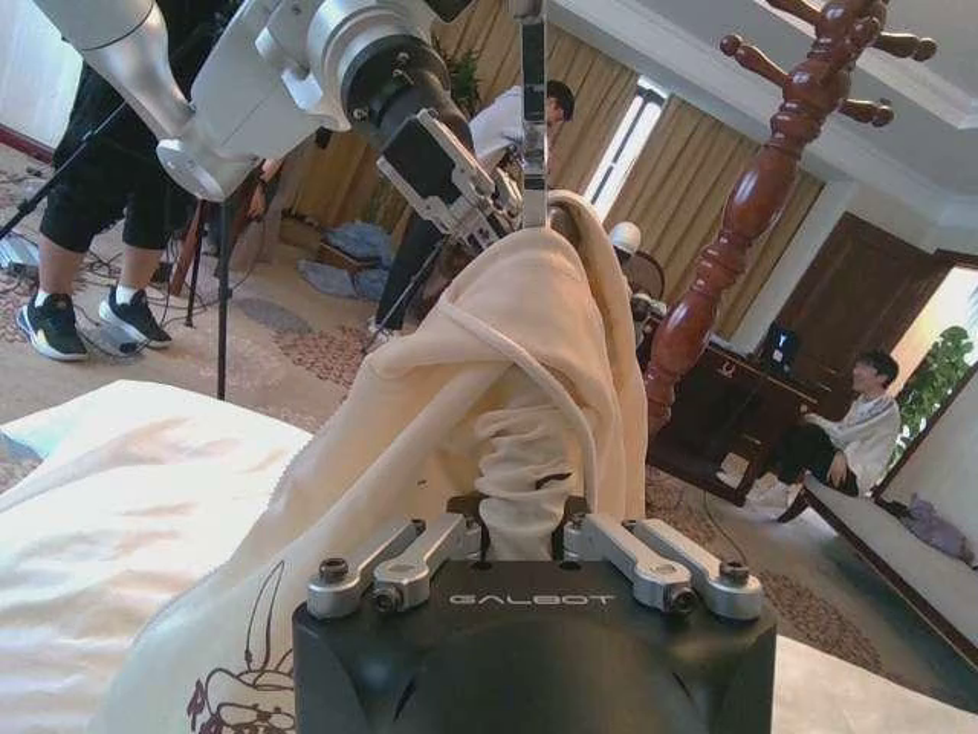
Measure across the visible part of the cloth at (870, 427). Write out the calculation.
Real span ~ 40.5 cm
Edges: (842, 449), (897, 407)
Span in pixels = sqrt((897 - 842)**2 + (449 - 407)**2) = 69 px
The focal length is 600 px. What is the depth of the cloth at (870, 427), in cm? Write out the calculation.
Depth = focal length * real span / span in pixels = 600 * 40.5 / 69 = 352.2 cm
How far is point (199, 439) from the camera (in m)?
0.696
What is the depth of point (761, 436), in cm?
350.4
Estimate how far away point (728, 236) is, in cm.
92.7
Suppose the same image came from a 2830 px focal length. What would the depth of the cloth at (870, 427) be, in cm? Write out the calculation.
Depth = focal length * real span / span in pixels = 2830 * 40.5 / 69 = 1661.1 cm
